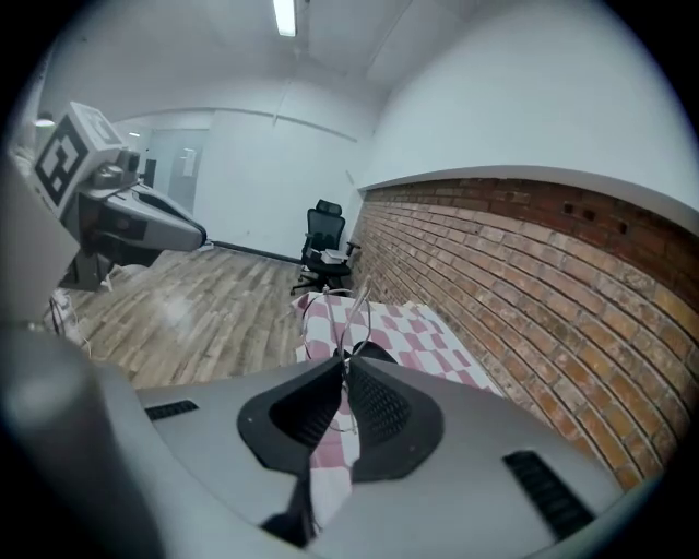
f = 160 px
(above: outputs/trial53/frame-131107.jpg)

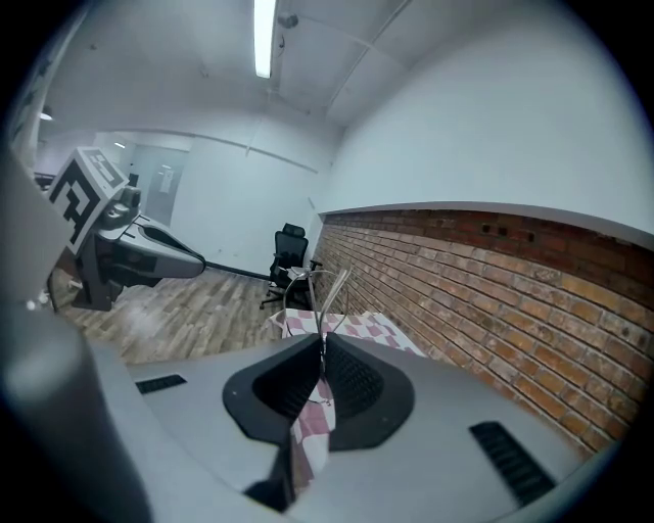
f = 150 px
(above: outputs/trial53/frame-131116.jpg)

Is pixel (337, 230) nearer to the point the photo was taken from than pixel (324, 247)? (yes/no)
Yes
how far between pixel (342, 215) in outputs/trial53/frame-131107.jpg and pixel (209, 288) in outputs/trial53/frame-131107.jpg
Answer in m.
2.0 m
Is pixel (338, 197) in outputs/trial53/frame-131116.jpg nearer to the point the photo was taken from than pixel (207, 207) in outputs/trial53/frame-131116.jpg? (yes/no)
Yes
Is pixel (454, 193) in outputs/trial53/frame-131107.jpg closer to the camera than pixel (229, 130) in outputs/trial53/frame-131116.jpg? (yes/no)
Yes
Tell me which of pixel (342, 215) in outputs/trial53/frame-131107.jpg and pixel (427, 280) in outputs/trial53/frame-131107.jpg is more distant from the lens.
Pixel (342, 215) in outputs/trial53/frame-131107.jpg
